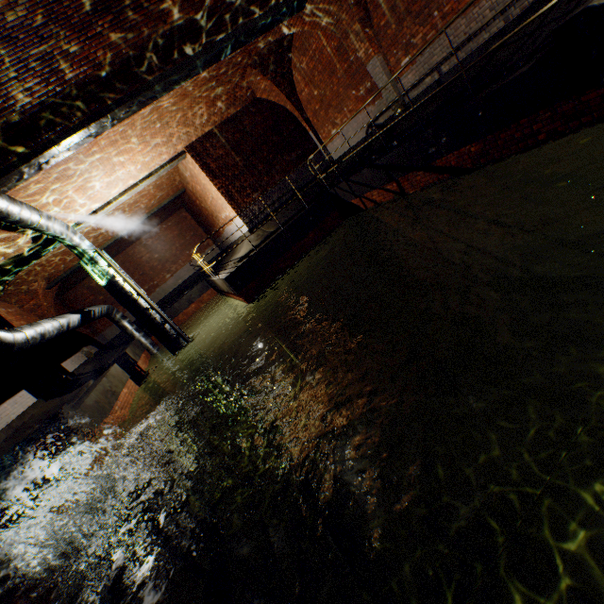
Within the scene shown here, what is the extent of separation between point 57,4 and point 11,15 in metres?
0.63

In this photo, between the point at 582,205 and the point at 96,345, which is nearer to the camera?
the point at 582,205

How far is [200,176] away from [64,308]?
1217 centimetres

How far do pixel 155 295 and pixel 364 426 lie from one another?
17.1 m

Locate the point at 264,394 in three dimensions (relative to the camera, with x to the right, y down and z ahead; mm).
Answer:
(-1609, 4011, 13031)

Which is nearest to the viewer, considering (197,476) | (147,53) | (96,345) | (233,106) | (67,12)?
(67,12)

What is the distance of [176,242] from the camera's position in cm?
2062

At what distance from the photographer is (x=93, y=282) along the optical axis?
1903 centimetres

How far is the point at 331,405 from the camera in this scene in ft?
31.6

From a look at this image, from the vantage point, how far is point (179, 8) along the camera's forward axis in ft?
18.9

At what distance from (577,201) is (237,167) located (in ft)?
35.0

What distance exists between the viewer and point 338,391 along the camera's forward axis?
32.6 ft

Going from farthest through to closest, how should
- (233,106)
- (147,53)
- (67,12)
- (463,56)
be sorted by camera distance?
(233,106)
(463,56)
(147,53)
(67,12)

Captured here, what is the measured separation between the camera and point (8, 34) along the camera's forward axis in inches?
166

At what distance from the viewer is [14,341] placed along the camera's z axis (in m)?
6.21

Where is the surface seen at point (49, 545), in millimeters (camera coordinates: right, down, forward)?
(-3644, 3508, 4359)

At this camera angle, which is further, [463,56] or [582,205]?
[463,56]

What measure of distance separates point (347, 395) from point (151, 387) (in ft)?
25.7

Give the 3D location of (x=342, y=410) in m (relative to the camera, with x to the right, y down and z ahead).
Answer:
(1.23, 3.30, 9.23)

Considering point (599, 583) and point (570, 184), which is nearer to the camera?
point (599, 583)

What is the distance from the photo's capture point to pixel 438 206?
793cm

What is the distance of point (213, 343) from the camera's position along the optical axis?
64.8ft

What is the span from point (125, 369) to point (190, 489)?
16.4 ft
